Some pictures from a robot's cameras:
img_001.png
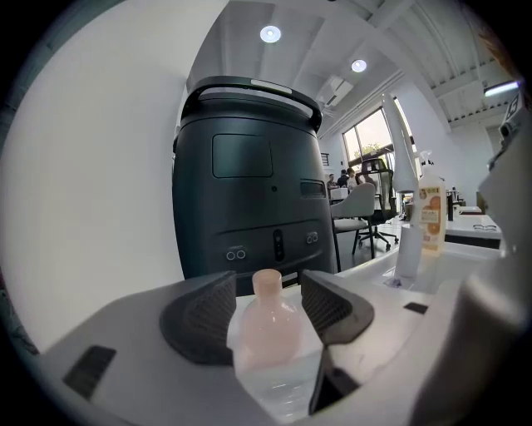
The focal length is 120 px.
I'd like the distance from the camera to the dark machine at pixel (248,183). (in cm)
30.7

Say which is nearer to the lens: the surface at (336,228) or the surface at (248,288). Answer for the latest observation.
surface at (248,288)

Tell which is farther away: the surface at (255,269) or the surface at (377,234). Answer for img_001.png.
surface at (377,234)

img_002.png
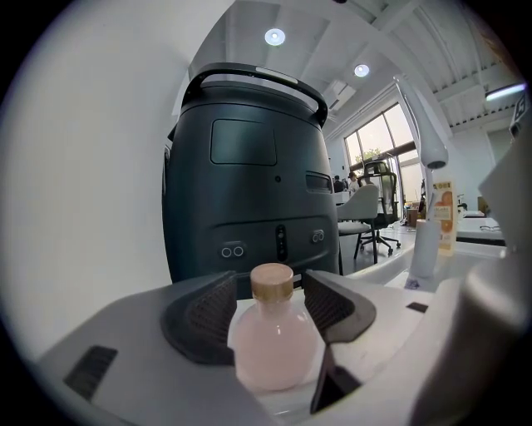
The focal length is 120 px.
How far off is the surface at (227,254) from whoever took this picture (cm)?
25.0

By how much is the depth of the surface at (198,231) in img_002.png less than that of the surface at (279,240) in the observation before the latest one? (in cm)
9.7

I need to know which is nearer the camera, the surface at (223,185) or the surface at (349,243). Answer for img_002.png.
surface at (223,185)

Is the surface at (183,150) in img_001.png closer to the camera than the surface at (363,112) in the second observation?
yes

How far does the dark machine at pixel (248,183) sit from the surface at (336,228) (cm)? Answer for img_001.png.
99.3

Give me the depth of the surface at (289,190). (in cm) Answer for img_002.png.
30.6

